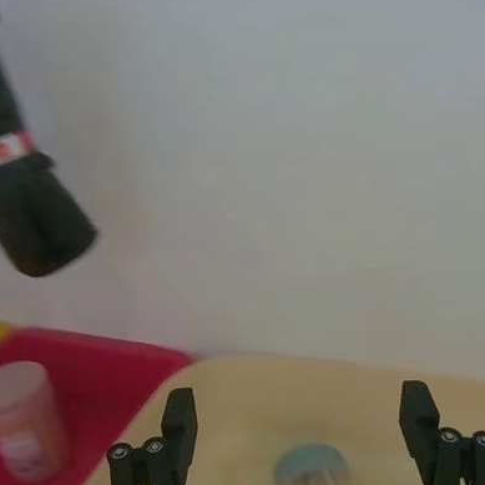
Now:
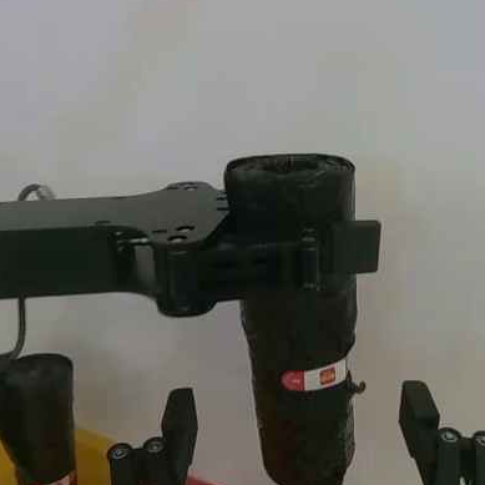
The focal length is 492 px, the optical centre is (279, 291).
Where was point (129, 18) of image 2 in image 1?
out of view
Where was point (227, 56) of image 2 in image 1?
out of view
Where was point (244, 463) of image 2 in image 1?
[75, 301]
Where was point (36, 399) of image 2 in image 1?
out of view
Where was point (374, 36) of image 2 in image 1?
out of view
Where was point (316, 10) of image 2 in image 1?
out of view
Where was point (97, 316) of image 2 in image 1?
out of view
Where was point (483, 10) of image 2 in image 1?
out of view
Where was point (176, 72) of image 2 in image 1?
out of view
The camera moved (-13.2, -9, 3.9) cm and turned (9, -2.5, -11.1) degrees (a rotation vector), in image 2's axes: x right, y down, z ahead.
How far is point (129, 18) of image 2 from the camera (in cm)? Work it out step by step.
In image 1: out of view, so can't triangulate
Depth ≈ 31.4 cm
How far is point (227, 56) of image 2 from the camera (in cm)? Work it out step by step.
In image 1: out of view, so can't triangulate
Depth ≈ 29.5 cm
